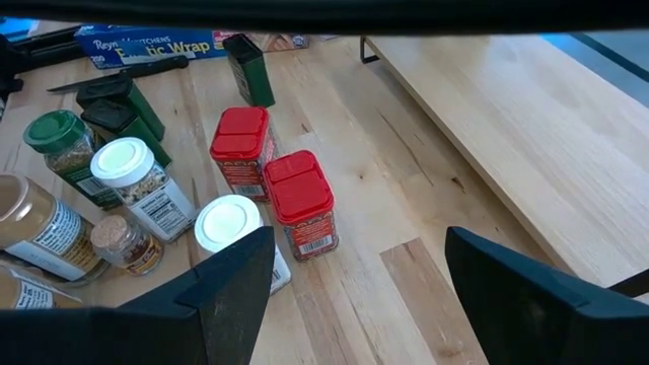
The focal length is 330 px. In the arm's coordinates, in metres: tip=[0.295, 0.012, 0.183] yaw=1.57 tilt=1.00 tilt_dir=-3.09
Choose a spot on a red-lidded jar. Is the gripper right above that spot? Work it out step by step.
Red-lidded jar: at (300, 193)
Where the gripper would land: (363, 350)
Error right in the picture ≈ -0.045 m
Error up in the picture ≈ 0.099 m
Picture right, in the arm's axes = (cos(yaw), sin(yaw)) = (cos(1.57), sin(1.57)) = (0.001, 1.000)
Picture up, in the arm's axes = (-sin(yaw), cos(yaw)) = (-1.000, 0.001)
Move = error right × picture right + error up × picture up = -0.045 × (0.001, 1.000) + 0.099 × (-1.000, 0.001) = (-0.099, -0.045) m
Target = tip + move = (0.295, 0.012) + (-0.099, -0.045) = (0.196, -0.033) m
Length of the move = √((-0.099)² + (-0.045)²) = 0.109 m
Lined up (within 0.02 m)? 0.109 ≥ 0.02, so no
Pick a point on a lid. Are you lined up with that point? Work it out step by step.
Lid: at (123, 161)
Where the gripper would land: (363, 350)
Error right in the picture ≈ -0.184 m
Error up in the picture ≈ 0.118 m
Picture right, in the arm's axes = (cos(yaw), sin(yaw)) = (cos(1.57), sin(1.57)) = (0.001, 1.000)
Picture up, in the arm's axes = (-sin(yaw), cos(yaw)) = (-1.000, 0.001)
Move = error right × picture right + error up × picture up = -0.184 × (0.001, 1.000) + 0.118 × (-1.000, 0.001) = (-0.118, -0.184) m
Target = tip + move = (0.295, 0.012) + (-0.118, -0.184) = (0.177, -0.172) m
Length of the move = √((-0.118)² + (-0.184)²) = 0.219 m
Lined up (within 0.02 m)? 0.219 ≥ 0.02, so no
